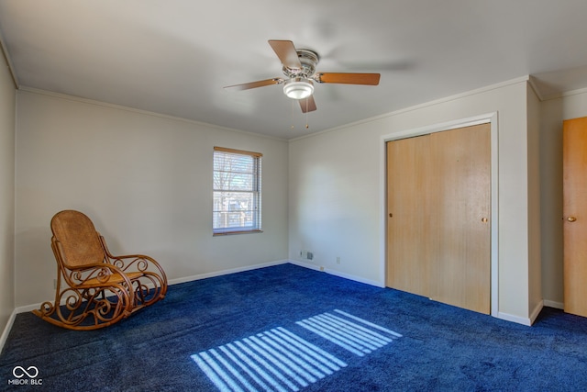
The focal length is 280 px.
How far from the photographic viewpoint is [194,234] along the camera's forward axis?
4.52 metres

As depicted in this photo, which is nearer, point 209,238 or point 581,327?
point 581,327

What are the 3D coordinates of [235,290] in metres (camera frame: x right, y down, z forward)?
(-0.81, 1.32, 3.97)

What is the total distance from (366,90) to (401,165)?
129 centimetres

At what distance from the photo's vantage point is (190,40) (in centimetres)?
227

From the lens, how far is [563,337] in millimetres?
2609

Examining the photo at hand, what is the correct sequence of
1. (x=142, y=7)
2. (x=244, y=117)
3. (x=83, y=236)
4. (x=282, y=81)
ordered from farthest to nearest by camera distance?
(x=244, y=117), (x=83, y=236), (x=282, y=81), (x=142, y=7)

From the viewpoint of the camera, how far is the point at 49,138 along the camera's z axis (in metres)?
3.36

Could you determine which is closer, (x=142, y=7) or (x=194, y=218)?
(x=142, y=7)

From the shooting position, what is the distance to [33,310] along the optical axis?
10.2ft

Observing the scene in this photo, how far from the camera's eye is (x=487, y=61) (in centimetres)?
258

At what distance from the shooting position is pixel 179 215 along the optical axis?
14.3 feet

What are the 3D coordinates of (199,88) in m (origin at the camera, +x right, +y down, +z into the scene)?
(-1.06, -1.21, 3.22)

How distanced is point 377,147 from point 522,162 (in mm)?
1760

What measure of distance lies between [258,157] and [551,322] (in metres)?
4.59

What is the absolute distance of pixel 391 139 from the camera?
4.08 metres

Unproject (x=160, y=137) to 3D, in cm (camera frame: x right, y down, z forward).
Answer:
(-196, -86, 419)

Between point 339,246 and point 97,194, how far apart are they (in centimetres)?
358

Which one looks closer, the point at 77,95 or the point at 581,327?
the point at 581,327

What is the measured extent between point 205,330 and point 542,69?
4.06 meters

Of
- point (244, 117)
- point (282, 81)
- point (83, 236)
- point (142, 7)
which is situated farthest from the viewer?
point (244, 117)

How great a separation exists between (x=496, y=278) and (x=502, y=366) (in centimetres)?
114

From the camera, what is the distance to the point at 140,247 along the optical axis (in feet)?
13.1
